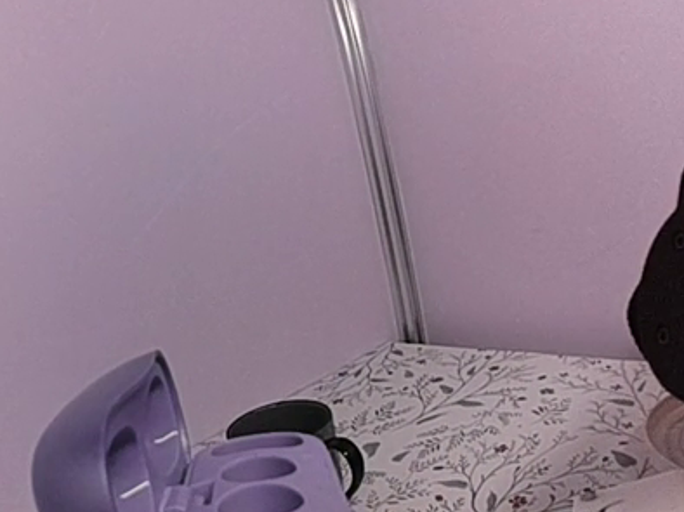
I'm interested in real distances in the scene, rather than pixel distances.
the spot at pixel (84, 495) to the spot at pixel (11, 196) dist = 549 millimeters
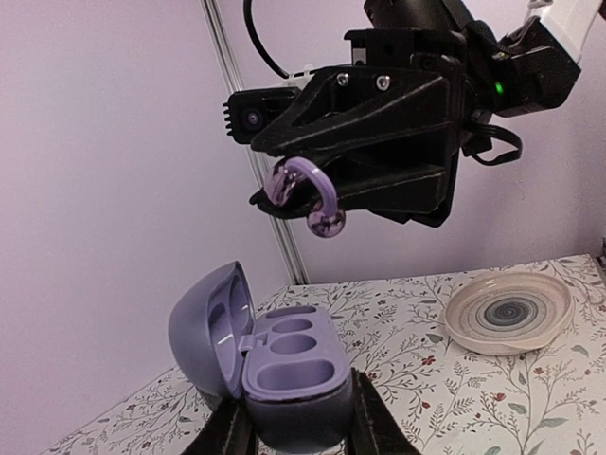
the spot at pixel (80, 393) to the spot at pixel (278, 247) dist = 585 millimeters
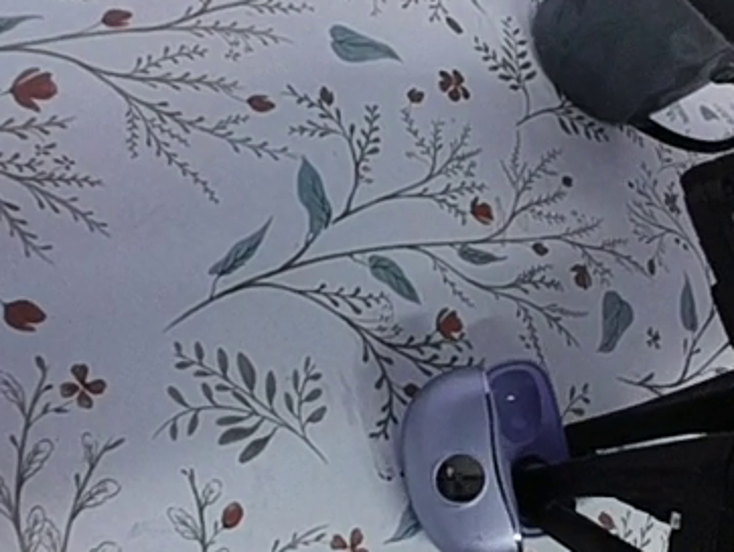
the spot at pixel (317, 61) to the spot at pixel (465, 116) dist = 69 millimeters
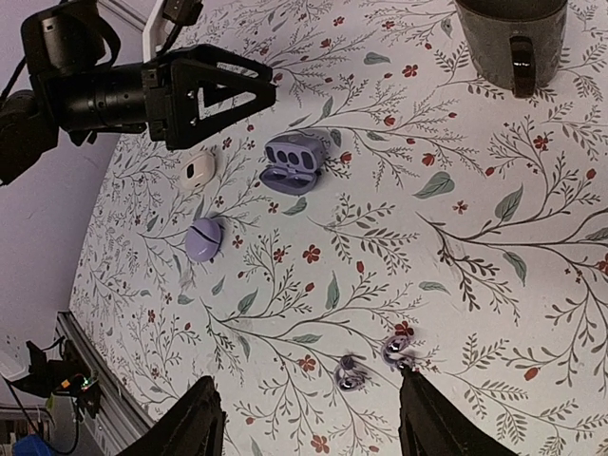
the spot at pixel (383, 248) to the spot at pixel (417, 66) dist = 182 millimeters
